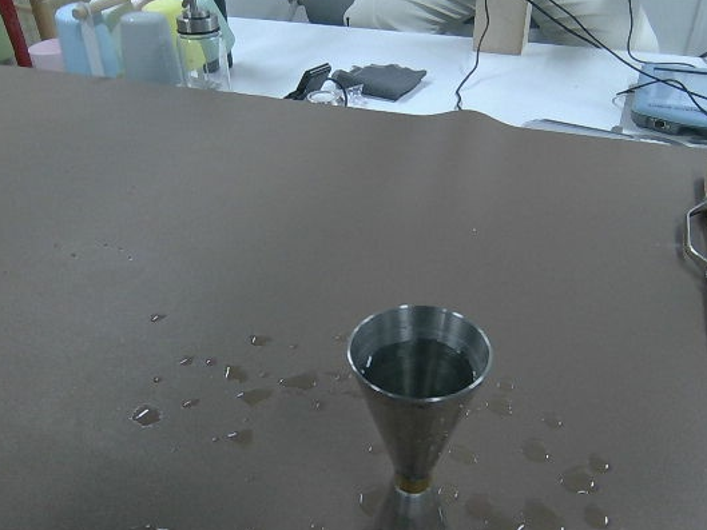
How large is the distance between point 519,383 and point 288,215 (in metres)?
0.241

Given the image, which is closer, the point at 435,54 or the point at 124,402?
the point at 124,402

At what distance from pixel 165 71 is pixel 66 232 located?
401 millimetres

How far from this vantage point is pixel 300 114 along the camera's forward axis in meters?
0.680

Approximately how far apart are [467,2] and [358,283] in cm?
123.4

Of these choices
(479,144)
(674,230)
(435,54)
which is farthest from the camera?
(435,54)

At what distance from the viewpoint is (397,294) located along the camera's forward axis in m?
0.416

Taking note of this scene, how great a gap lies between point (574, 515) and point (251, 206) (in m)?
0.344

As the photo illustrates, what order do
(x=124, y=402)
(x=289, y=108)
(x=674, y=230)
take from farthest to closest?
1. (x=289, y=108)
2. (x=674, y=230)
3. (x=124, y=402)

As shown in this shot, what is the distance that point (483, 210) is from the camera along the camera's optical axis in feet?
1.655

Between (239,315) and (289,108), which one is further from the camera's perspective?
(289,108)

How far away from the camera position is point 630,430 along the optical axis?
316 mm

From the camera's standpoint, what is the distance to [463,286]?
42.1cm

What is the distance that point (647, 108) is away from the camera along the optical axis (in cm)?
88.0

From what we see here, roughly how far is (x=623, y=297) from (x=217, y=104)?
48.9cm

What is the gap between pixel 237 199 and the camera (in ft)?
1.728

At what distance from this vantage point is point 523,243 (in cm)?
46.3

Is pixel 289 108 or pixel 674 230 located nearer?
pixel 674 230

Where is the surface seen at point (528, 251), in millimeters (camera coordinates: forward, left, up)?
(453, -128, 10)

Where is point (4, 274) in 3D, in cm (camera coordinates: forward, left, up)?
(44.6, 24.6, -0.7)

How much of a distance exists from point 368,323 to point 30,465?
0.206 metres

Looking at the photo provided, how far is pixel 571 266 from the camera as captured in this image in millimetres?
437

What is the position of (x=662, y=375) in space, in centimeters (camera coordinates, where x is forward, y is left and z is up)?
(34.6, -17.6, -6.3)
